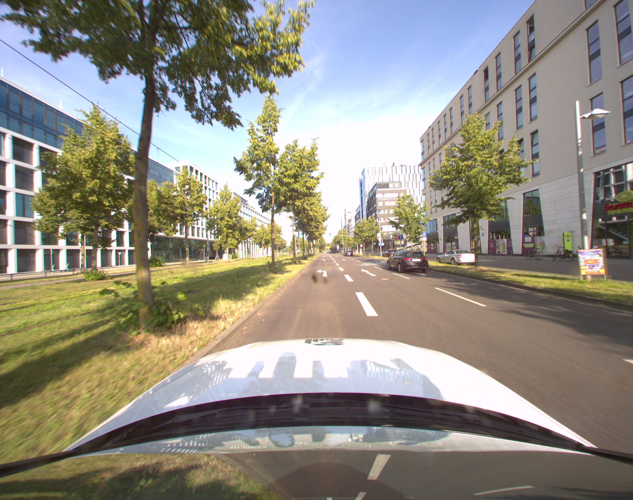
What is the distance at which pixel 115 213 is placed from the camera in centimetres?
2687

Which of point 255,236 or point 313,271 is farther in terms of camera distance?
point 255,236

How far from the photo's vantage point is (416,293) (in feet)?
26.7

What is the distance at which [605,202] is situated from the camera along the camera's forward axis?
18.5 metres

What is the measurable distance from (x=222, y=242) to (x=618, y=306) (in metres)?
68.9

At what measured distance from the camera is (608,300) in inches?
239

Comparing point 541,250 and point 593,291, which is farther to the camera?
point 541,250

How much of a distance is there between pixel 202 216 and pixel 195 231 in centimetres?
4624

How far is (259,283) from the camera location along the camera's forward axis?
9.84m

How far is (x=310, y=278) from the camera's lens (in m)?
12.7

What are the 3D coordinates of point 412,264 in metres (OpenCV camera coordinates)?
(5.48, 0.94, 14.22)

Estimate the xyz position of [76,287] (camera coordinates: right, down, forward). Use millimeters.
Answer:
(-12499, 1943, 12093)

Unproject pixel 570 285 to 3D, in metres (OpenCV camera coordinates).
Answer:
(8.48, 1.24, 8.05)

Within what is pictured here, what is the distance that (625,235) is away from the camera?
57.6 feet

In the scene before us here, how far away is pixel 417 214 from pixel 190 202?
22.5 m

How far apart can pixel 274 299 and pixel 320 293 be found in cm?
169

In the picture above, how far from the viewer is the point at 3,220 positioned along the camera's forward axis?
27.9 metres

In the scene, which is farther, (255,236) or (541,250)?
(255,236)

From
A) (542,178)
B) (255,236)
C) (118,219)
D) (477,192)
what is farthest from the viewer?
(255,236)

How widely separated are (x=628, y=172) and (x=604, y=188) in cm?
336

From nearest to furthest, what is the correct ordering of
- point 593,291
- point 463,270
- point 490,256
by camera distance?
point 593,291
point 463,270
point 490,256

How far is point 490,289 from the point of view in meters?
8.80

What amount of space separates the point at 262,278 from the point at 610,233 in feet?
96.3
